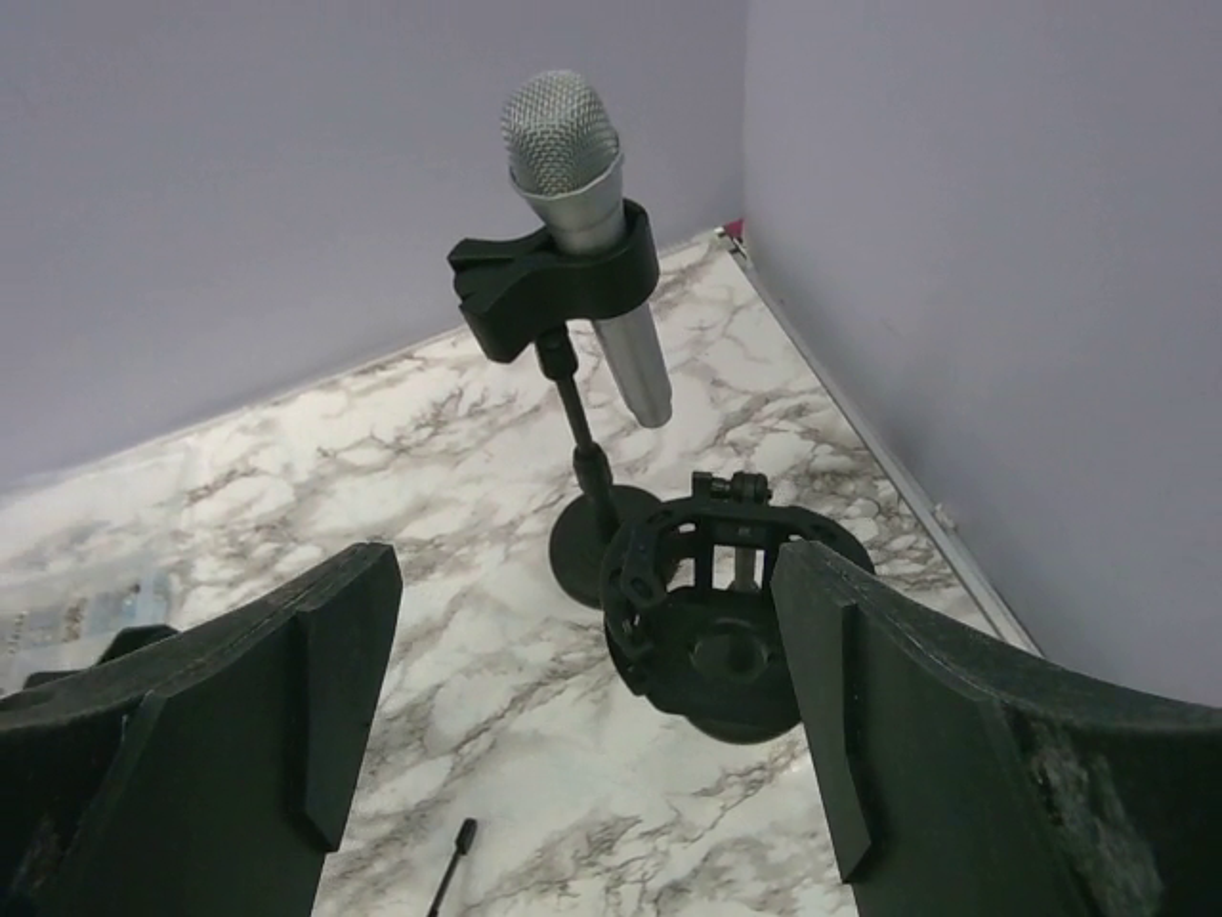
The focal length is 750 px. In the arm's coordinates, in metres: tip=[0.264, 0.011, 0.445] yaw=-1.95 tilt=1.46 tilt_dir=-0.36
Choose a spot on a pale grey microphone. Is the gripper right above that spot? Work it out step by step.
Pale grey microphone: pixel (566, 161)
Where the gripper would land: (693, 843)
Offset right in the picture ≈ -0.018 m
Offset up in the picture ≈ 0.197 m
Picture right, in the arm's axes = (cos(yaw), sin(yaw)) = (cos(-1.95), sin(-1.95)) = (-0.370, -0.929)
Picture up, in the arm's axes = (-sin(yaw), cos(yaw)) = (0.929, -0.370)
Move = offset right * picture right + offset up * picture up = -0.018 * (-0.370, -0.929) + 0.197 * (0.929, -0.370) = (0.190, -0.056) m
Target = tip + move = (0.264, 0.011) + (0.190, -0.056) = (0.454, -0.045) m
Length of the move = sqrt(0.190^2 + (-0.056)^2) = 0.198 m
Lined up (within 0.02 m)? 0.198 >= 0.02, so no
